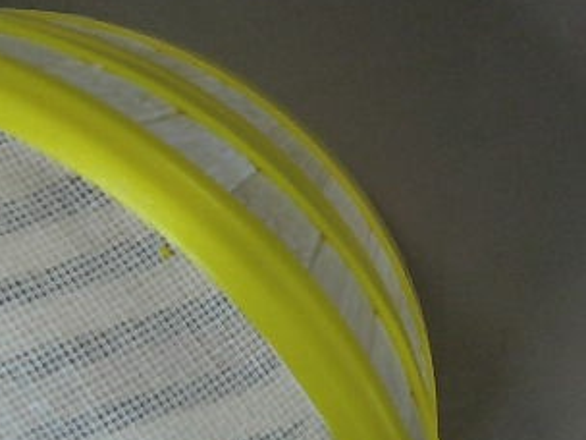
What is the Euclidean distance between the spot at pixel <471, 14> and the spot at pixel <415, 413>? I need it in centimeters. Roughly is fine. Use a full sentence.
The distance from the spot at pixel <471, 14> to the spot at pixel <415, 413> is 11 cm.

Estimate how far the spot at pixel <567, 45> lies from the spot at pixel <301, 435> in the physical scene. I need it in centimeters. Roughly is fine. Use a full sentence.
The estimated distance from the spot at pixel <567, 45> to the spot at pixel <301, 435> is 12 cm.

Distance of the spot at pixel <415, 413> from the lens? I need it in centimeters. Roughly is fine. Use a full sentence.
The spot at pixel <415, 413> appears at a camera distance of 17 cm.

